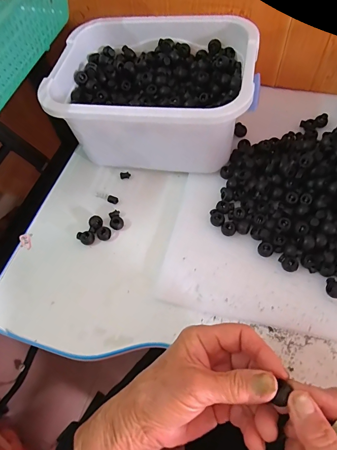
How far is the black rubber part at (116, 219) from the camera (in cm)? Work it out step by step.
Endpoints: (116, 209), (116, 230)
Actual span: about 2.7 cm
Span in pixels = 230 - 209 = 21 px
Focal length: about 320 px
Distance = focal length * actual span / span in pixels = 320 * 2.7 / 21 = 41.1 cm
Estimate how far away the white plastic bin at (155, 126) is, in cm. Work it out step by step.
Endpoints: (38, 93), (253, 93)
Actual span: about 29.6 cm
Span in pixels = 253 - 38 = 215 px
Distance = focal length * actual span / span in pixels = 320 * 29.6 / 215 = 44.1 cm
